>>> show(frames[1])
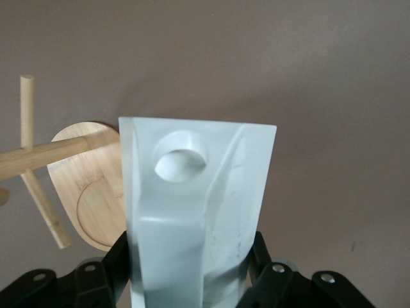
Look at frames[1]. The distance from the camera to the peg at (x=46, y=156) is 10.7 inches.
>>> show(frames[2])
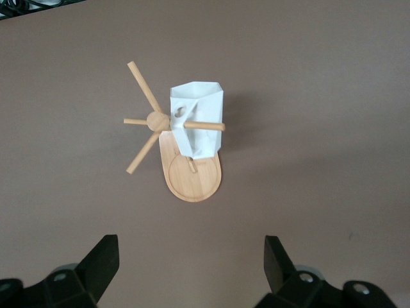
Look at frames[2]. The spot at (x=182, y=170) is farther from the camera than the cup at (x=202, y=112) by 10.4 inches.
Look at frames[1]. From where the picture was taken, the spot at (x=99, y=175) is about 15.3 inches away.
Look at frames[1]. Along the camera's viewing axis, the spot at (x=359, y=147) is 16.4 inches out.
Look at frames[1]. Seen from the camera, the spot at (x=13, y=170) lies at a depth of 8.8 inches.
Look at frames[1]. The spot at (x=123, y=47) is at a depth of 14.6 inches.
